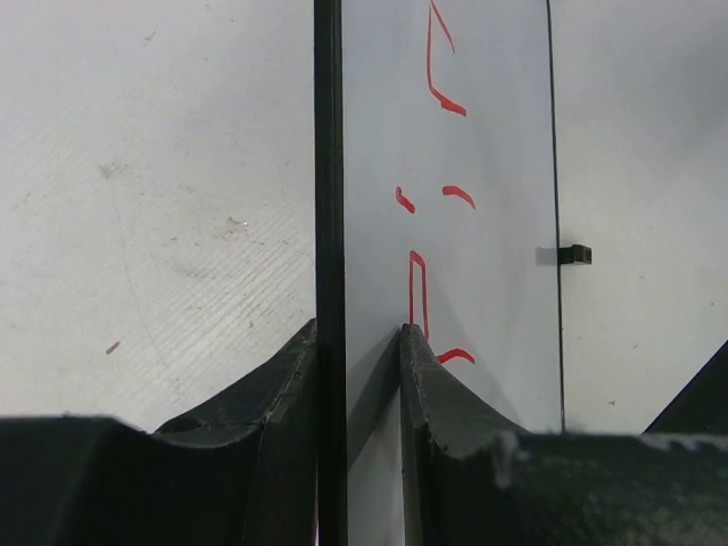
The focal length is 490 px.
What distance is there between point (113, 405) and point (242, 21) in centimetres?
30.1

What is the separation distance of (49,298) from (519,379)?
1.076ft

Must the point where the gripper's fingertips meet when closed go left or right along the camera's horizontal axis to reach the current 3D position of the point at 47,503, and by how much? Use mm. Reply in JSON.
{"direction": "left", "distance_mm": 20}

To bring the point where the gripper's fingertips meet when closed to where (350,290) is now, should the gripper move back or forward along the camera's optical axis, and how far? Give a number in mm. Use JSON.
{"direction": "back", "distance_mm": 18}

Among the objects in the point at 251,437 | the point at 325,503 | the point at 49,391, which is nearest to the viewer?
the point at 251,437

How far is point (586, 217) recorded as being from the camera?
0.397 meters

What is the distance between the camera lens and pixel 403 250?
159 millimetres

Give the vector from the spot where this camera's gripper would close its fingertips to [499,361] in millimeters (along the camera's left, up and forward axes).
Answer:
(-70, -26, 98)

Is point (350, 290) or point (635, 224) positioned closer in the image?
point (350, 290)

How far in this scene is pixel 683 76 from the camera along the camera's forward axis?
407 mm

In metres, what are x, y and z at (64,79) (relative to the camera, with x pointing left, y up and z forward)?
(0.216, 0.140, 0.361)

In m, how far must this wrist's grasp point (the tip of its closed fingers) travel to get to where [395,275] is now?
0.021

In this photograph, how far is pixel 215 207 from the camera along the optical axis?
36.9 centimetres

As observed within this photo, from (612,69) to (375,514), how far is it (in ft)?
1.345

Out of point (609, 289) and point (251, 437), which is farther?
point (609, 289)

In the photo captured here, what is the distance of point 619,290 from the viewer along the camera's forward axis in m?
0.399

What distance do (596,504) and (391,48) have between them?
6.22 inches

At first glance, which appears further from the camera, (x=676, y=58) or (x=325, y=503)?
(x=676, y=58)

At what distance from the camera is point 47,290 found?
0.358m

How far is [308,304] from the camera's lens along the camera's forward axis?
0.374 m

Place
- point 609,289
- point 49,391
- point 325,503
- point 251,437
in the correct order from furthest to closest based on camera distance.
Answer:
1. point 609,289
2. point 49,391
3. point 325,503
4. point 251,437

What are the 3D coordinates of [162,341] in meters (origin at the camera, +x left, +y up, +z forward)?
(0.148, -0.051, 0.364)

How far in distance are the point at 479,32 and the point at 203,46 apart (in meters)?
0.220

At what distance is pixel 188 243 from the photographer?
1.204ft

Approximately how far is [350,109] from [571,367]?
1.090 feet

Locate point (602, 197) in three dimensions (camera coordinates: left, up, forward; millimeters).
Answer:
(-197, 62, 398)

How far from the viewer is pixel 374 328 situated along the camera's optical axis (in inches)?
5.52
